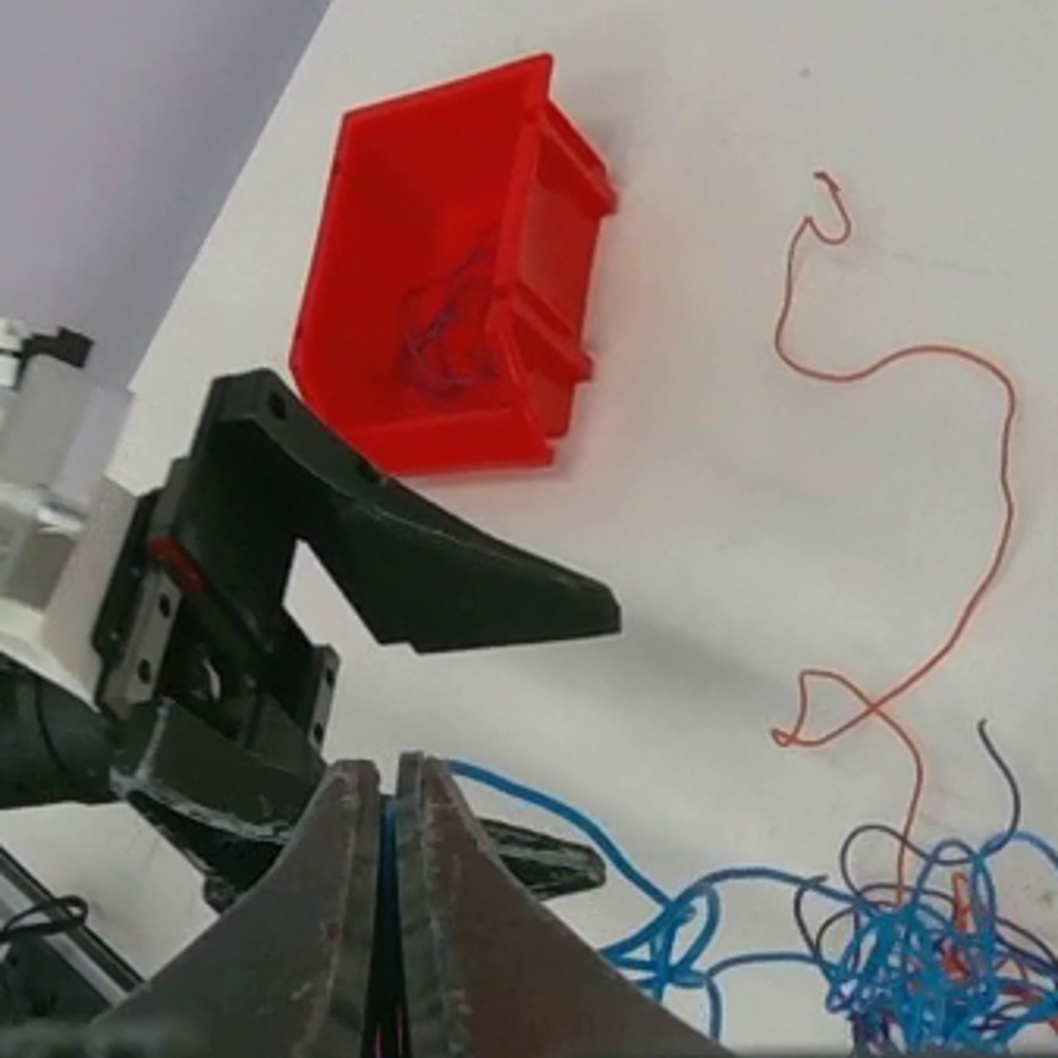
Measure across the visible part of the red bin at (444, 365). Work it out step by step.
Real size ≈ 13.0 cm
Edge pixels: (318, 243), (589, 279)
Size in pixels = sqrt((589 - 318)^2 + (279 - 243)^2) = 273 px
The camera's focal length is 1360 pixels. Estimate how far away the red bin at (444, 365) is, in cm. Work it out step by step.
Distance from the camera = focal length * real size / size in pixels = 1360 * 13.0 / 273 = 64.8 cm
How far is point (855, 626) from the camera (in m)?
0.518
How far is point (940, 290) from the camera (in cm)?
54.2
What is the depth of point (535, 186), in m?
0.591
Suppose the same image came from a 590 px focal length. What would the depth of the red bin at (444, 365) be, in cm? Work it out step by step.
Distance from the camera = focal length * real size / size in pixels = 590 * 13.0 / 273 = 28.1 cm
